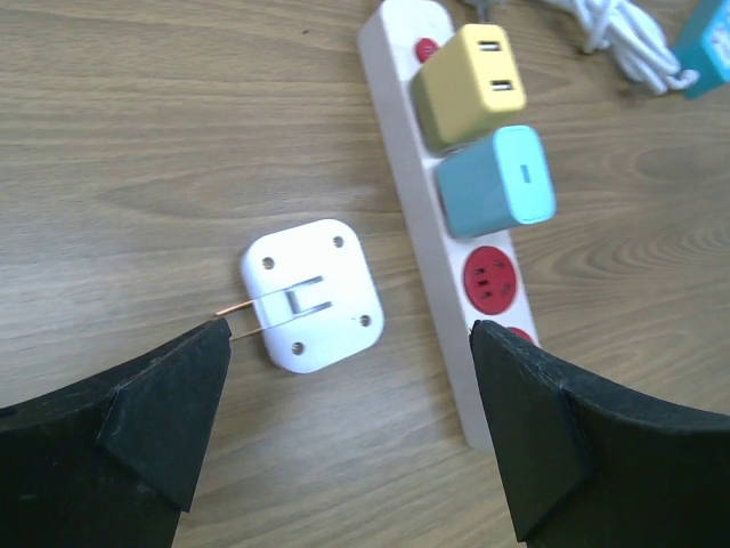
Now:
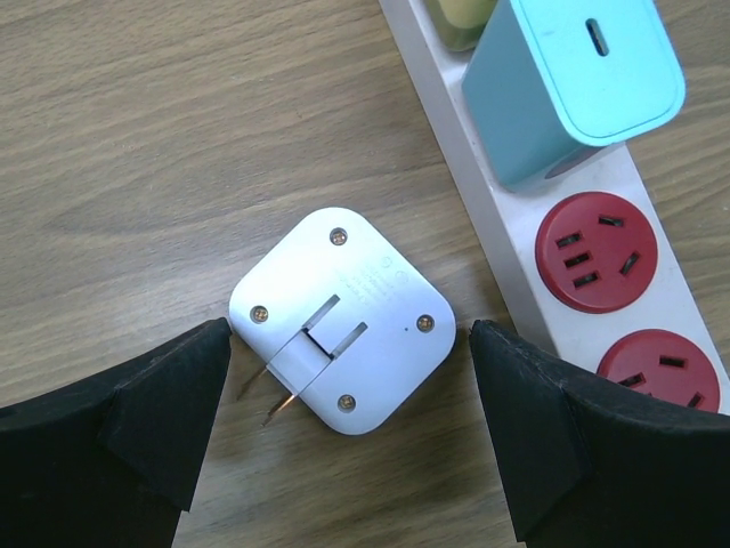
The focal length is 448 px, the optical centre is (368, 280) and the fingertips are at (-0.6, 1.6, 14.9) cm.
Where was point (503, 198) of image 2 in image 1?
[448, 240]
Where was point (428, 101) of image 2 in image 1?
[400, 171]
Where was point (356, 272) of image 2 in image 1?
[340, 268]
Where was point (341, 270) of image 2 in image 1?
[332, 262]
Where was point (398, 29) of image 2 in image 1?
[387, 122]
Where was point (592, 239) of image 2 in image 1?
[489, 272]
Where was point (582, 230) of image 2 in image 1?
[485, 266]
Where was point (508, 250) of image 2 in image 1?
[445, 272]
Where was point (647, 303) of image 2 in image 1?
[511, 312]
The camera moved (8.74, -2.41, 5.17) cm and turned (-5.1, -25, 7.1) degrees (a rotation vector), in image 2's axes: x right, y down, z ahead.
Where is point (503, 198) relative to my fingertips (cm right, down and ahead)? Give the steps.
Same point in image 1: (448, 240)
Lens distortion: small
With the camera's turn undone = (448, 240) rotated by (5.1, 25, -7.1) degrees = (676, 161)
Shift in x = 676 − 503 = 173 px
Pixels from centre = 676 − 368 = 308 px
Depth = (focal length × move right − pixels from centre × move ahead) ÷ shift = (448 × 8.74 − 308 × 5.17) ÷ 173 = (3915.52 − 1592.36) ÷ 173 = 2323.16 ÷ 173 = 13.4 cm
Right of the camera = (x − centre x) × depth ÷ focal length = (503 − 368) × 13.4 ÷ 448 = 4.0 cm
Down from the camera = (y − centre y) × depth ÷ focal length = (198 − 280) × 13.4 ÷ 448 = -2.5 cm
Offset = (right, down, depth) − fingertips = (4.0, -2.5, 13.4) − (-0.6, 1.6, 14.9) = (4.6, -4.1, -1.5) cm
If I closed now, would that point be between the fingertips? no
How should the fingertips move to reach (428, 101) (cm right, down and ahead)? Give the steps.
Same point in image 1: (400, 171)
Lens distortion: small
With the camera's turn undone = (400, 171) rotated by (5.1, 25, -7.1) degrees = (601, 92)
Shift in x = 601 − 428 = 173 px
Pixels from centre = 601 − 368 = 233 px
Depth = (focal length × move right − pixels from centre × move ahead) ÷ shift = (448 × 8.74 − 233 × 5.17) ÷ 173 = (3915.52 − 1204.61) ÷ 173 = 2710.91 ÷ 173 = 15.7 cm
Right of the camera = (x − centre x) × depth ÷ focal length = (428 − 368) × 15.7 ÷ 448 = 2.1 cm
Down from the camera = (y − centre y) × depth ÷ focal length = (101 − 280) × 15.7 ÷ 448 = -6.3 cm
Offset = (right, down, depth) − fingertips = (2.1, -6.3, 15.7) − (-0.6, 1.6, 14.9) = (2.7, -7.9, 0.8) cm
If I closed now, would that point be between the fingertips? no
